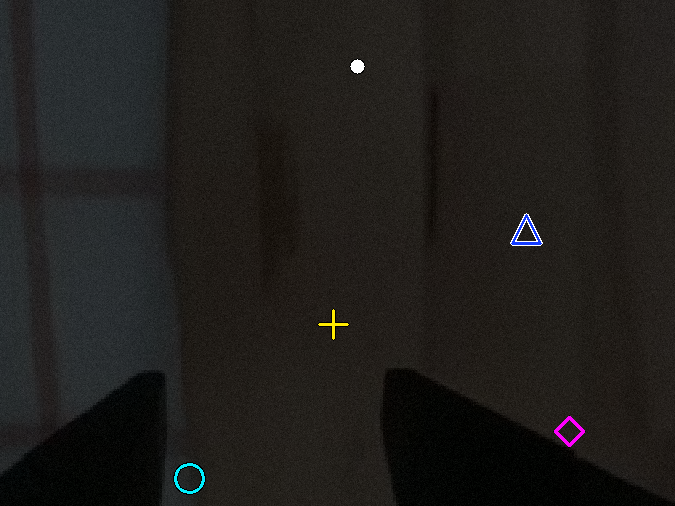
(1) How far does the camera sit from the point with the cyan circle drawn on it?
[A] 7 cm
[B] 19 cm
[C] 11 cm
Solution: [B]
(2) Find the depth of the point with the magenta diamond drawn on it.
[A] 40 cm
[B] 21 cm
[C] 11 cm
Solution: [B]
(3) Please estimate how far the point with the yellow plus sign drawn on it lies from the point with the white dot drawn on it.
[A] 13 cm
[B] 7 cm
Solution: [B]
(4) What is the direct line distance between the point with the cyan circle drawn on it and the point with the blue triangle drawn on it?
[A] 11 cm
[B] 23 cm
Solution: [A]
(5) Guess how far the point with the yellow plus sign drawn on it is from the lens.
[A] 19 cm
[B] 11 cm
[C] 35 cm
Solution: [A]
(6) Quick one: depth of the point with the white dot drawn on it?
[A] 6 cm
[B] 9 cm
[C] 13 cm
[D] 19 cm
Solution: [D]
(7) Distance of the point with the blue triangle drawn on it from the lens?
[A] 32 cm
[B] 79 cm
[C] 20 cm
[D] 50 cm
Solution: [C]
